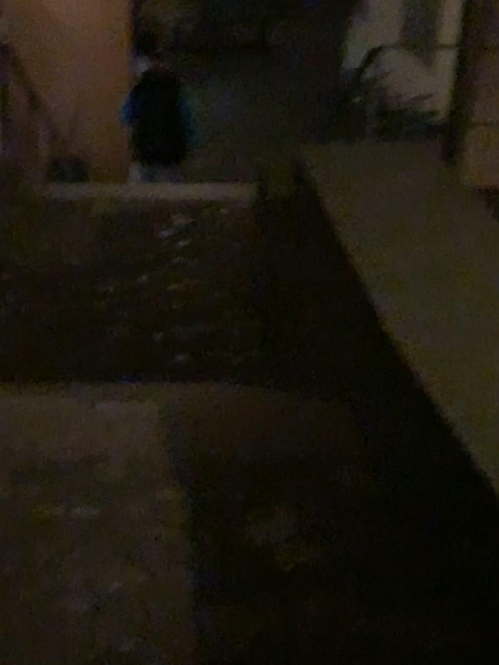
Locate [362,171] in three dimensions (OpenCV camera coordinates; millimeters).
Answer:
(378, -542, 3245)

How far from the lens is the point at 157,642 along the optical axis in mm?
1843

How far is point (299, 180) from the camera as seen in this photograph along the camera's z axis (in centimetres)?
319

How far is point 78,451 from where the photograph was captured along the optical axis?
237 centimetres

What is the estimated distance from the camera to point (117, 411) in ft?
8.35

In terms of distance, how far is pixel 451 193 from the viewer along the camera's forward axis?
10.3ft

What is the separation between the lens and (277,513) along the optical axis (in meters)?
2.19

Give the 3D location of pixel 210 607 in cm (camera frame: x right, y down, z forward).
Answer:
(-8, 56, 192)

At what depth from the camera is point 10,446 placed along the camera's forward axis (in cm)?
237

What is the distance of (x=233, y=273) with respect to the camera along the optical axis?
16.2ft

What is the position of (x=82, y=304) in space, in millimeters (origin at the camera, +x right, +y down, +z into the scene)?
(-809, -136, 4549)

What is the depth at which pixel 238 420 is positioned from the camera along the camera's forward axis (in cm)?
255
